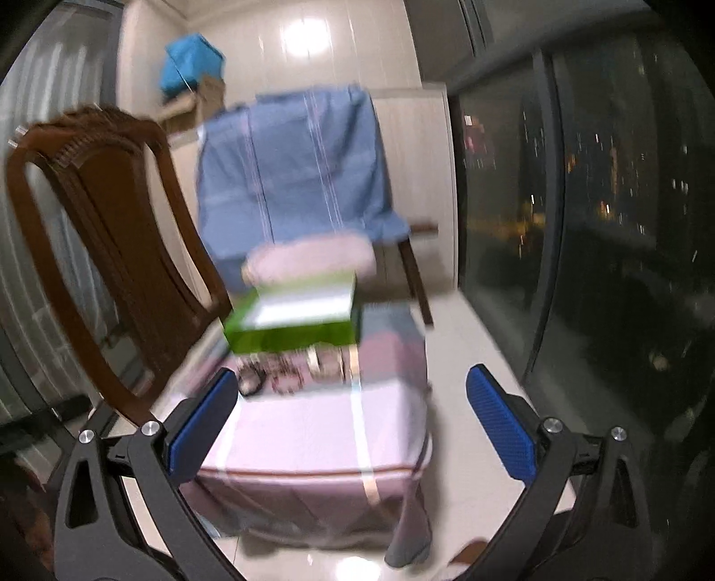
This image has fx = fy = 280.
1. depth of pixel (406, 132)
about 44.8in
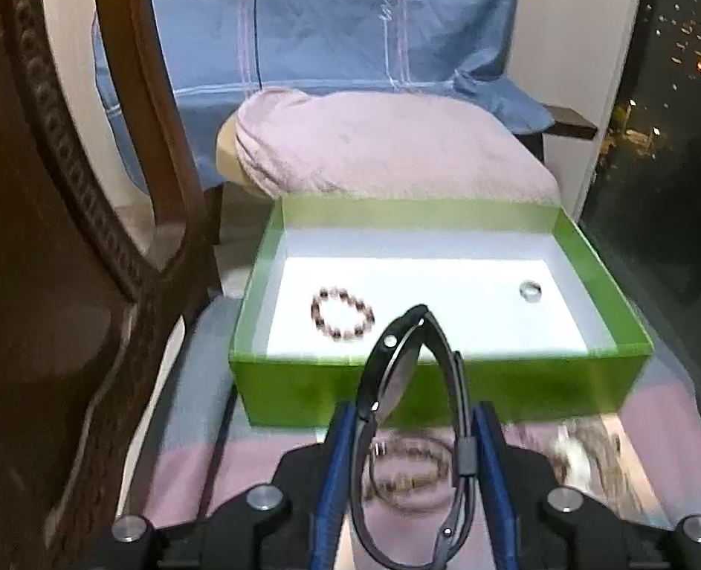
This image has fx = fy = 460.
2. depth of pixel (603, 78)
about 39.1in
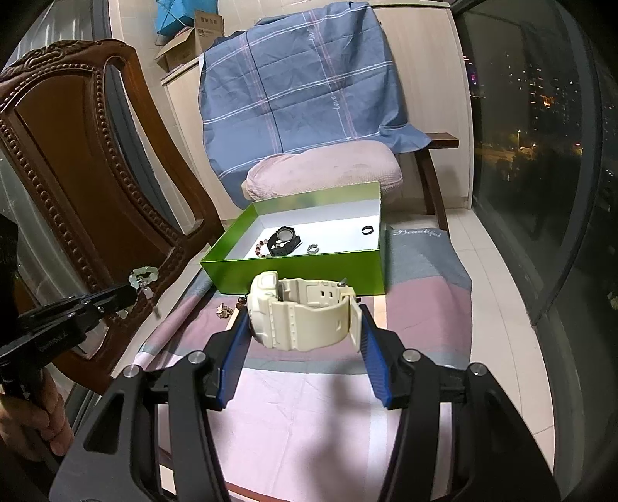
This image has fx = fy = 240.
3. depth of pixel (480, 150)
about 33.6in
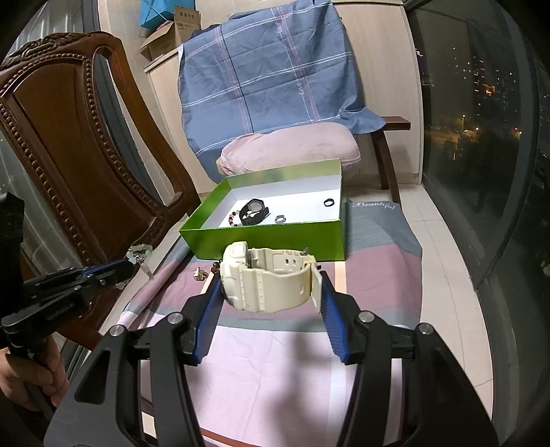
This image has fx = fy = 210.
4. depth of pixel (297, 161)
about 17.6in
